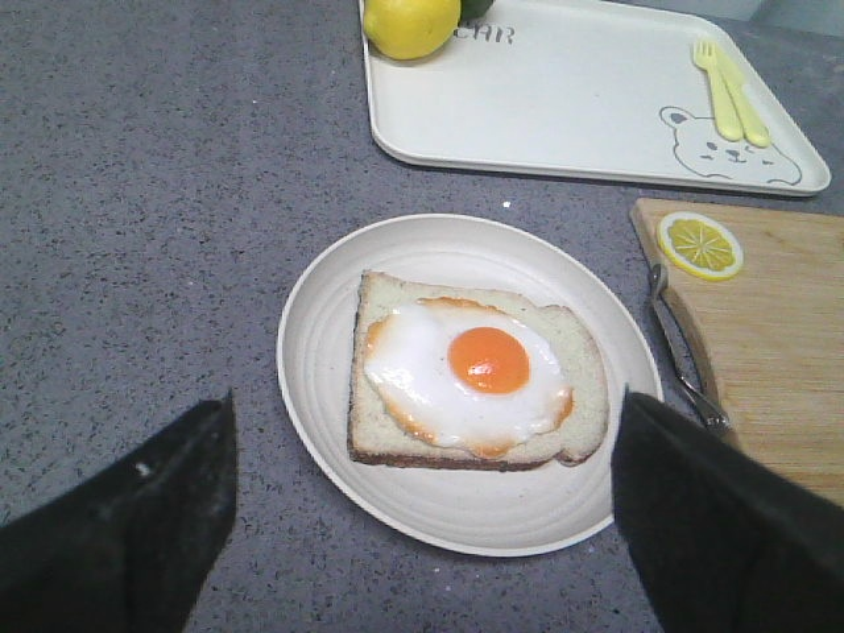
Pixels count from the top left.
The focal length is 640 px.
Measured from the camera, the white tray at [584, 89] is 55.4 centimeters away.
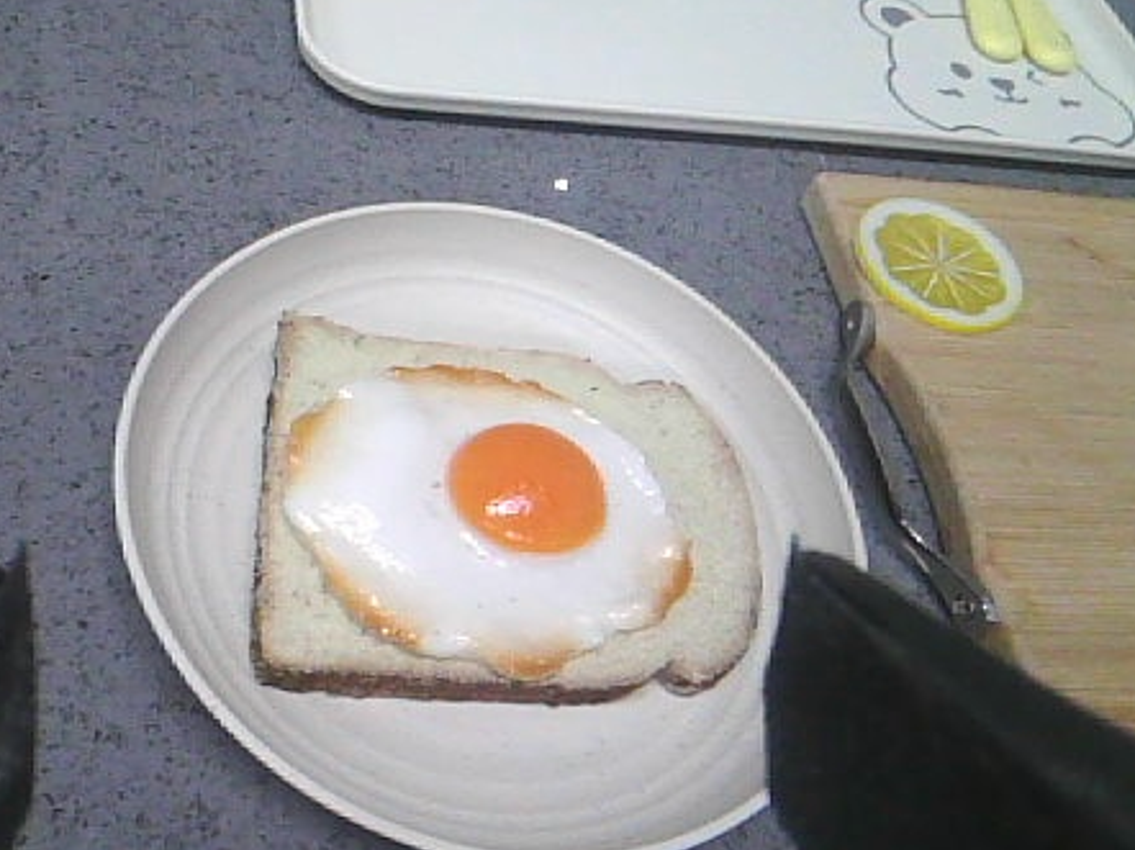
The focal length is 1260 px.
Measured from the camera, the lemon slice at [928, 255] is 42.8 centimeters away.
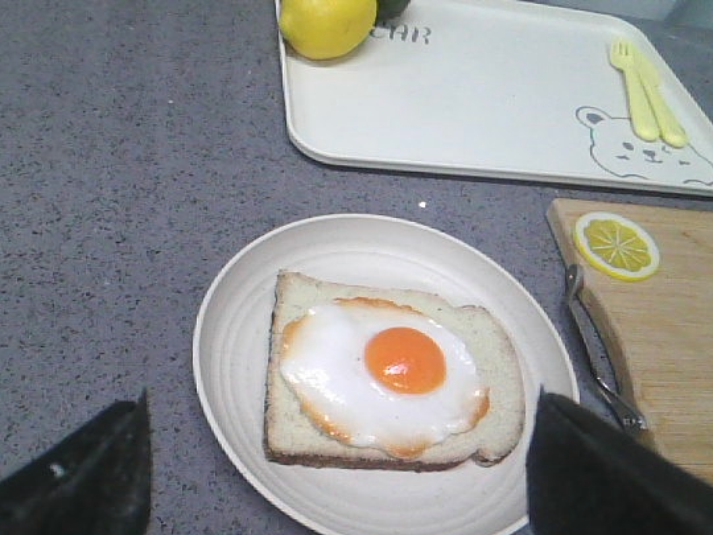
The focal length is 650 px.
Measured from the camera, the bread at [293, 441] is 29.5 centimeters away.
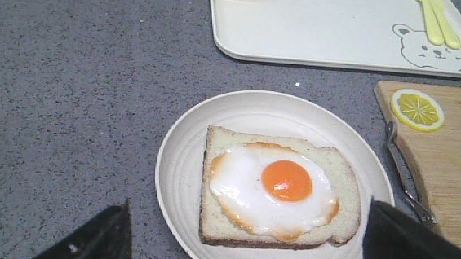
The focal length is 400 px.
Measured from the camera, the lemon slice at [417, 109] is 42.6 centimeters away.
